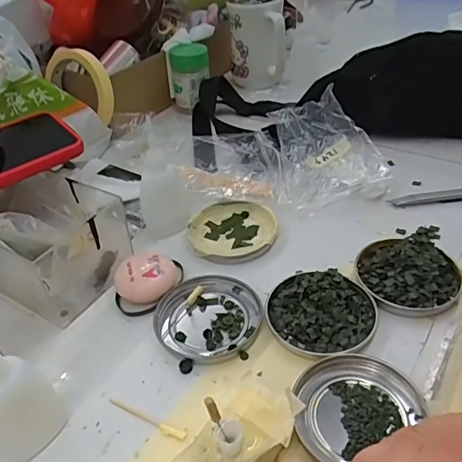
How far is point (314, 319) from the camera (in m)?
0.334
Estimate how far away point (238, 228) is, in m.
0.426
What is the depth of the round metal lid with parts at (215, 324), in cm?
35.7
